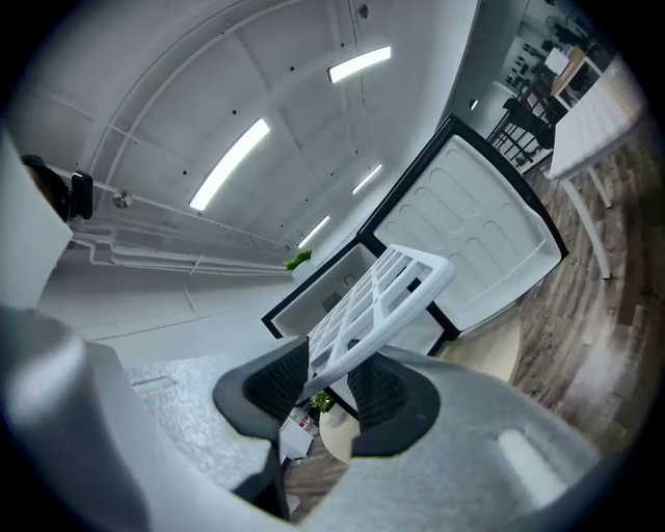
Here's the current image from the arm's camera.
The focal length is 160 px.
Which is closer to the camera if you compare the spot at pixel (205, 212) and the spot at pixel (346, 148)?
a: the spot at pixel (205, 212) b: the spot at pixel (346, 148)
a
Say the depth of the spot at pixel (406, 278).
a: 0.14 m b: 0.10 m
b
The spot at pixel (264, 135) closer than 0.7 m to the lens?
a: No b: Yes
a
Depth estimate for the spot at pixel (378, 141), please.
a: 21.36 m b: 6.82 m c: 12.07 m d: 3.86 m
d
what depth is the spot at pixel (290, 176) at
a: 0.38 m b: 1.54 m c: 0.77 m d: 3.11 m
d
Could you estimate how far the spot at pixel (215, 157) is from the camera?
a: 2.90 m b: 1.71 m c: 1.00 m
b
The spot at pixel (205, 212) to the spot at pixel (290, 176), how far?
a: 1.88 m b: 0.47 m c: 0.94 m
a
